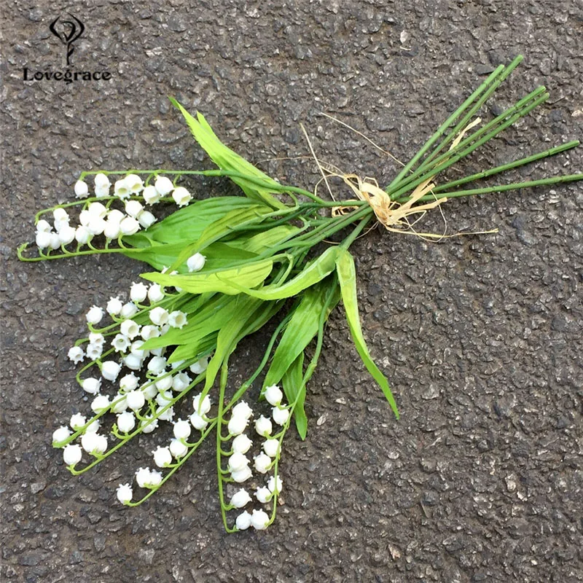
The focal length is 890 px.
[request] camera to the cluster of white flowers at pixel (107, 215) distance pls
I need it in mm.
[reply] 535 mm
[request] What depth would a depth sensor at the camera report for the green leaf at pixel (355, 322)? I need it in mm.
[reply] 487 mm
[request] How far apart are the cluster of white flowers at pixel (107, 215) and the green leaf at pixel (355, 322) in real space, point to point? I need it in mm.
[reply] 166 mm
[request] Determine whether the artificial flower bouquet is positioned at a distance of less than 300 mm from the camera. True or false?
[reply] false
